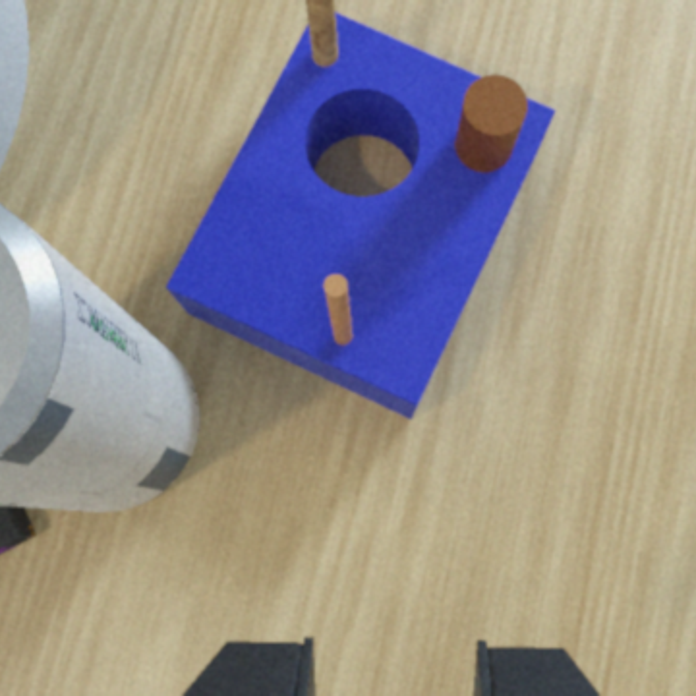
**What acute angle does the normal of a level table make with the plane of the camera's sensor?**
roughly 79°

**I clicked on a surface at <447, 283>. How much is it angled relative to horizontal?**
roughly 0°

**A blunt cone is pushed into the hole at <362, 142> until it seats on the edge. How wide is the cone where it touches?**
roughly 1.3 inches

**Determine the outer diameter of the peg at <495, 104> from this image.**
roughly 0.7 inches

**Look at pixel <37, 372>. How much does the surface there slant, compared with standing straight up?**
roughly 45°

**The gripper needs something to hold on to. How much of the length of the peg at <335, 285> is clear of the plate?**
roughly 2.1 inches

